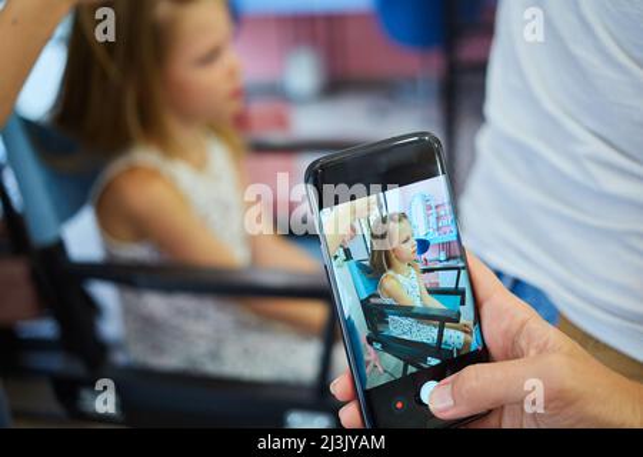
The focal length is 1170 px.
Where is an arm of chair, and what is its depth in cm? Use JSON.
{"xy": [222, 287], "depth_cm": 152.4}
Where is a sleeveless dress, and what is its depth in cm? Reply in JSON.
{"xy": [202, 314], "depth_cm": 176.7}
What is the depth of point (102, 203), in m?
1.71
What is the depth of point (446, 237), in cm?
106.0
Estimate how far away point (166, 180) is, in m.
1.76
